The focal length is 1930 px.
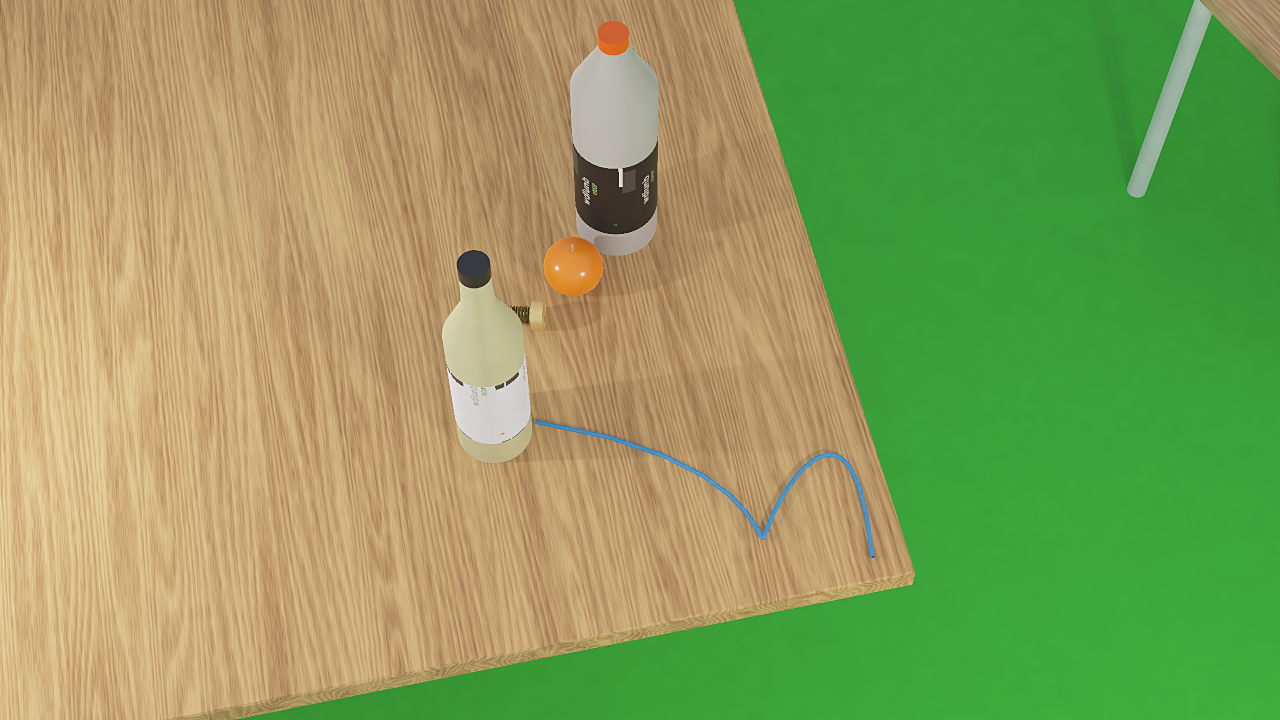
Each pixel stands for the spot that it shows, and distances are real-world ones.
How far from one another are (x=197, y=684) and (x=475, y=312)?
448mm

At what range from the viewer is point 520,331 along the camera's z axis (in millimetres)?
1808

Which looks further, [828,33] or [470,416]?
[828,33]

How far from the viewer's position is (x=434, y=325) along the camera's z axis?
2037 millimetres

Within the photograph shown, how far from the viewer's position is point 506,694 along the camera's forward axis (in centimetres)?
249.7

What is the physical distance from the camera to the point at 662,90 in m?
2.203

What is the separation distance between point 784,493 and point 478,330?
0.370 metres

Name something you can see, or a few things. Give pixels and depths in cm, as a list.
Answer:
- bottle [486,367]: 179.3 cm

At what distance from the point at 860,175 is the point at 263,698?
144.3cm

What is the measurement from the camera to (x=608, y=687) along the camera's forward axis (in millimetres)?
2502

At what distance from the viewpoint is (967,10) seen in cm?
310.8

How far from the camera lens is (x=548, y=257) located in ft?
6.644

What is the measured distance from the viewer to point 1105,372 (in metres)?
2.752

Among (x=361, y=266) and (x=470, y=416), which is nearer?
(x=470, y=416)

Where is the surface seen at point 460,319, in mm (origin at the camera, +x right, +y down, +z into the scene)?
(-165, -37, 1771)

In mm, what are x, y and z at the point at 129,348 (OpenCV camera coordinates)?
(-535, -12, 2022)

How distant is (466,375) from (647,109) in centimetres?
32.2
